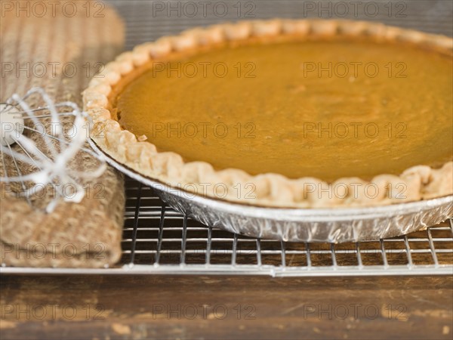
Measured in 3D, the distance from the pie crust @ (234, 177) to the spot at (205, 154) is 4.7 cm.
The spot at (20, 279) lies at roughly 53.3 cm from the camera.
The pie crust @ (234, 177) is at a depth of 51.7 cm.
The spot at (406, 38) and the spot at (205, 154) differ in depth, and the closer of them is the spot at (205, 154).
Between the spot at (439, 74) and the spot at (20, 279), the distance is 32.2 cm.
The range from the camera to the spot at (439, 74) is 64.8 cm.
